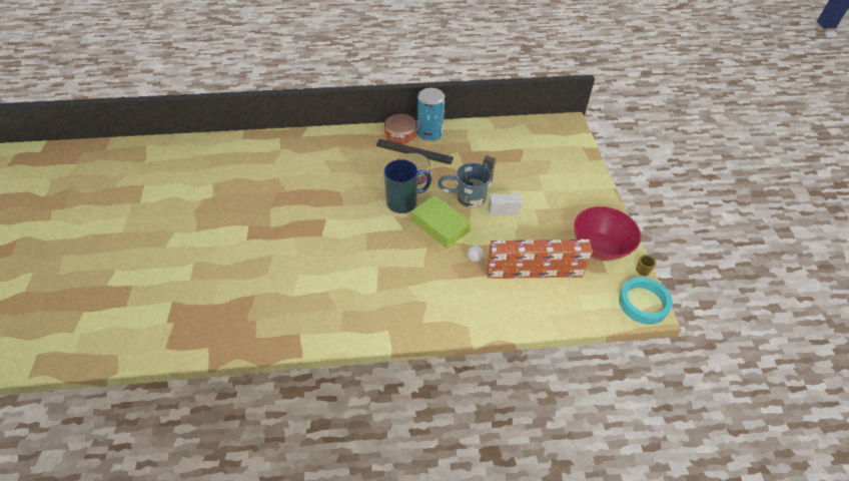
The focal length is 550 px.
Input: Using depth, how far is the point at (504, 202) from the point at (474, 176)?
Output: About 4.4 in.
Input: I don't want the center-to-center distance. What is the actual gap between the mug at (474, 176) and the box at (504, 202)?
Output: About 0.4 in.
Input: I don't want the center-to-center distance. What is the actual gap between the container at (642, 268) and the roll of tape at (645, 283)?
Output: About 0.8 in.
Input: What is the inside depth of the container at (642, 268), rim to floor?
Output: About 1.0 in.
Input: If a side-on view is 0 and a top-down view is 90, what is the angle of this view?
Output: About 50 deg.
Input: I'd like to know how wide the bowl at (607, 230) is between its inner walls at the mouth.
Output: About 5.3 in.
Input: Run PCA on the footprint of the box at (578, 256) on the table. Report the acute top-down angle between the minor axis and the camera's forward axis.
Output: About 2 deg.
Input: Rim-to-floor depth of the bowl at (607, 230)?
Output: About 2.0 in.
